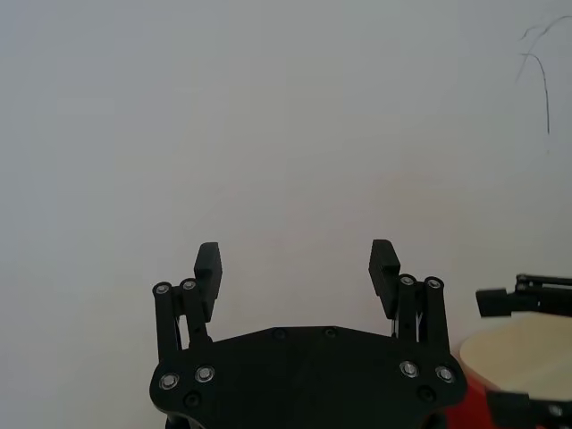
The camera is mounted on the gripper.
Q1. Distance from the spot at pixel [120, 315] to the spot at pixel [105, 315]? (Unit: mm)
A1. ~14 mm

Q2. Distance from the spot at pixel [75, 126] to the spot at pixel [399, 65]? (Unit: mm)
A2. ~347 mm

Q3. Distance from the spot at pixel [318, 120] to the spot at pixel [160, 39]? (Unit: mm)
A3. ~176 mm

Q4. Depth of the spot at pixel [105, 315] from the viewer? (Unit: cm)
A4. ~34.2 cm

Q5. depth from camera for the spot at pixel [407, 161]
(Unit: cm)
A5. ~41.8 cm

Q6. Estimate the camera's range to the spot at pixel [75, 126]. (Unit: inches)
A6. ~12.7 in

